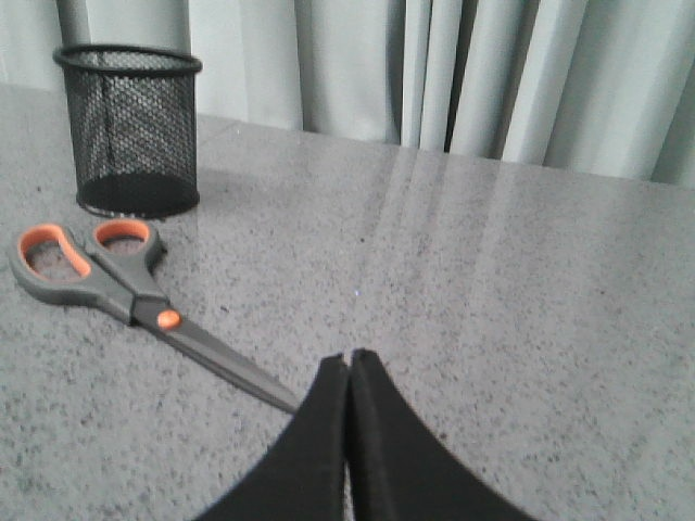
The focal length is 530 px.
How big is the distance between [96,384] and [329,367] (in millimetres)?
157

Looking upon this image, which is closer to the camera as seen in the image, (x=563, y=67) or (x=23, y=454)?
(x=23, y=454)

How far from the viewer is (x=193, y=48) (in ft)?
1.980

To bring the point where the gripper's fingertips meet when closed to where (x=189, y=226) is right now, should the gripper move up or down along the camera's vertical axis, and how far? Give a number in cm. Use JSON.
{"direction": "up", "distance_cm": 4.7}

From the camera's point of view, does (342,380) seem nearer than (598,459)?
Yes

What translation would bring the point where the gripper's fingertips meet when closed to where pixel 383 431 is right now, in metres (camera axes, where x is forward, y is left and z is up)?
(-0.037, -0.004, 0.004)

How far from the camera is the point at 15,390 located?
213 mm

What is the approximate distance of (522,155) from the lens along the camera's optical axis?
23.51 inches

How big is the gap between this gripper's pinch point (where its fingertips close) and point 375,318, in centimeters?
16.7

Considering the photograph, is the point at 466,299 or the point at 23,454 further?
the point at 466,299

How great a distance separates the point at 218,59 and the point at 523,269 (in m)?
0.422

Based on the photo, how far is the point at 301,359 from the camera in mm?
248

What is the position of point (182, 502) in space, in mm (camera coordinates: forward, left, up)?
(178, 56, -84)

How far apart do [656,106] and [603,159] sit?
0.235ft

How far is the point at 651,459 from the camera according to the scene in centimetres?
21.4

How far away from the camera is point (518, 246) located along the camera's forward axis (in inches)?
15.18

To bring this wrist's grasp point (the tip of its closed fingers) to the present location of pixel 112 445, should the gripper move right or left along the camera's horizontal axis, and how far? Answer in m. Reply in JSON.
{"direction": "left", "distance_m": 0.087}

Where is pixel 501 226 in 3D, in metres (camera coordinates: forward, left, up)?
(0.419, -0.118, 0.018)

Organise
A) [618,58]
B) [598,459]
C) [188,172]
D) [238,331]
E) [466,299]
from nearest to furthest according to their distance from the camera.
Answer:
[598,459] → [238,331] → [466,299] → [188,172] → [618,58]

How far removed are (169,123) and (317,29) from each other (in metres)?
0.306

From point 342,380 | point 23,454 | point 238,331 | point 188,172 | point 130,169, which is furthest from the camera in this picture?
point 188,172

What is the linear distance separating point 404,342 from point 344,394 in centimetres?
17.9

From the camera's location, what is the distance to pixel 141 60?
38.8 cm

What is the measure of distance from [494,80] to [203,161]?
12.38 inches

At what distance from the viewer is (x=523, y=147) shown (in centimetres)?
59.3

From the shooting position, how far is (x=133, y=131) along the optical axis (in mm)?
340

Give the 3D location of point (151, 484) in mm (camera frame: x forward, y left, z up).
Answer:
(182, 68, -80)
